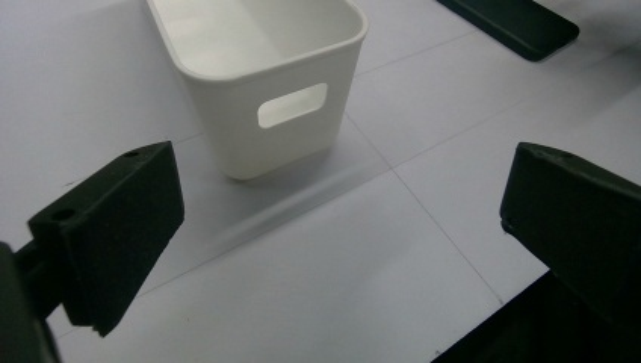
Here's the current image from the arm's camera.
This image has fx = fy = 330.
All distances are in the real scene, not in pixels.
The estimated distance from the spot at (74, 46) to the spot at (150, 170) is 0.293 metres.
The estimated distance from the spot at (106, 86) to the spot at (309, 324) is 0.239 metres.
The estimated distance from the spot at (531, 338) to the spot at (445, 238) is 0.069 metres.
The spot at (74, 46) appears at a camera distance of 0.282 metres.
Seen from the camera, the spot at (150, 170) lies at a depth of 0.075 metres.
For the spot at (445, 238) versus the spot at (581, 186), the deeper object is the spot at (445, 238).
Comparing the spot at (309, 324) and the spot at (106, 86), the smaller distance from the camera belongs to the spot at (309, 324).
